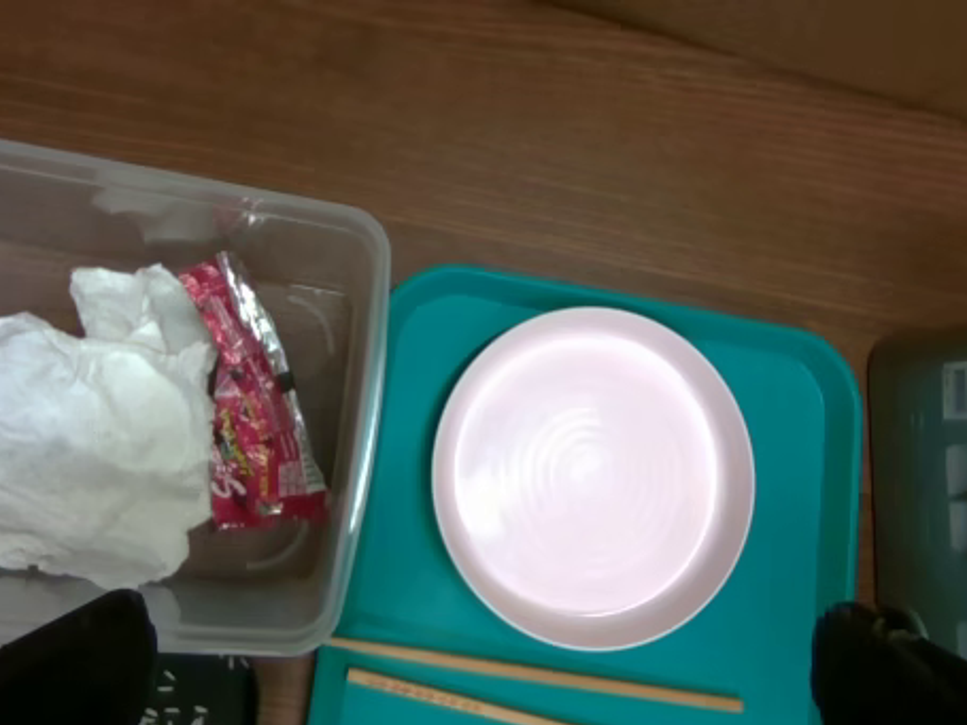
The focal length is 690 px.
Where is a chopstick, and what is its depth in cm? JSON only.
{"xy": [472, 666], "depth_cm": 37.0}
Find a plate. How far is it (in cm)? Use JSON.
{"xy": [591, 449], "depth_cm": 40.0}
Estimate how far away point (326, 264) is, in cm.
34.8
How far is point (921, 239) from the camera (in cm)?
47.8
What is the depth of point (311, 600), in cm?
31.8
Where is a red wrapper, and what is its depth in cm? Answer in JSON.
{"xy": [268, 487], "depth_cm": 35.1}
